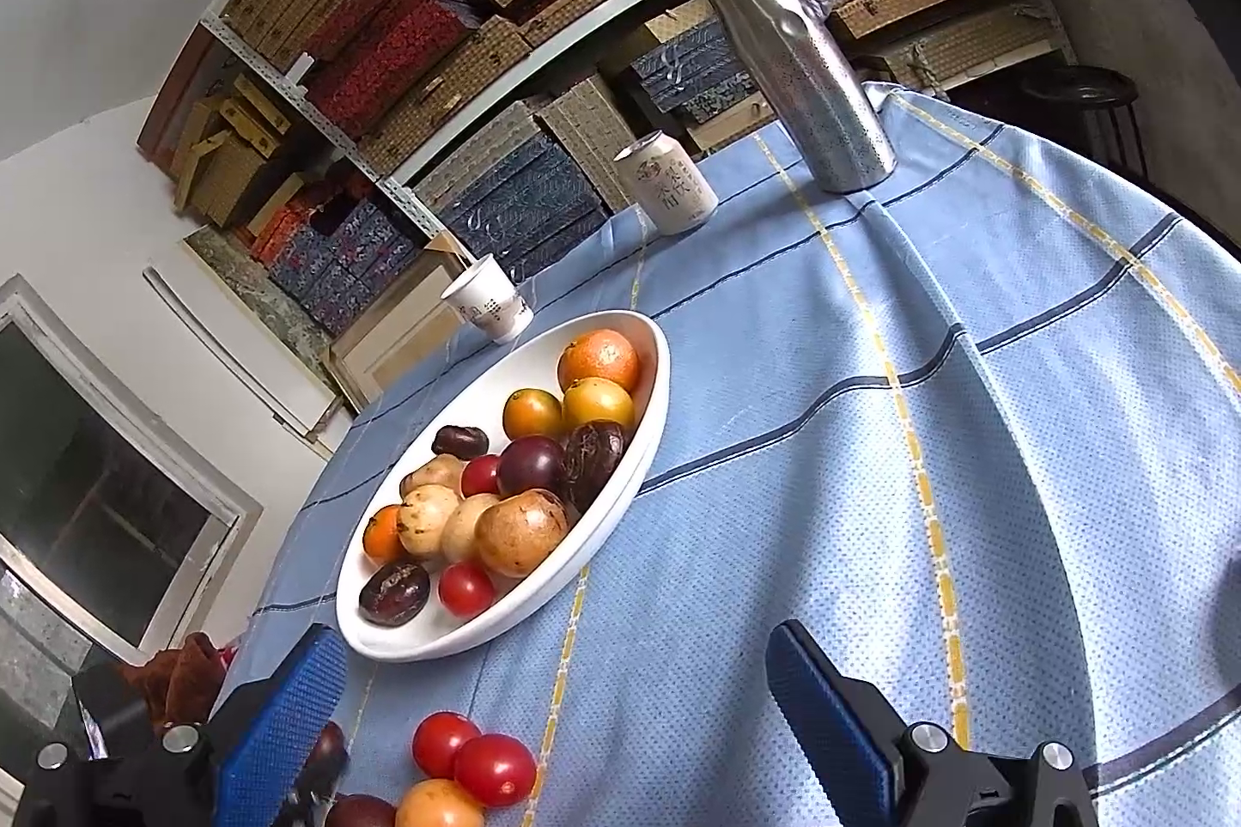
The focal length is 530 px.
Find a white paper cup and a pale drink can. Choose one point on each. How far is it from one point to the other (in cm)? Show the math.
White paper cup: at (487, 311), depth ≈ 53.5 cm
Pale drink can: at (666, 183), depth ≈ 39.9 cm
Difference across the image ≈ 18.5 cm
Depth difference = 53.5 - 39.9 = 13.6 cm
Distance = √(difference across the image² + depth difference²) = √(18.5² + 13.6²) = 23.0 cm
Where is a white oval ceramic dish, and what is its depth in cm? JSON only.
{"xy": [568, 556], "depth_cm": 20.0}
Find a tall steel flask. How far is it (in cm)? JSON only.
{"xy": [799, 66], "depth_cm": 24.2}
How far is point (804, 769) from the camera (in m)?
0.116
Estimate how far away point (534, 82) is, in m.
1.126
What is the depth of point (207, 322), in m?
1.372
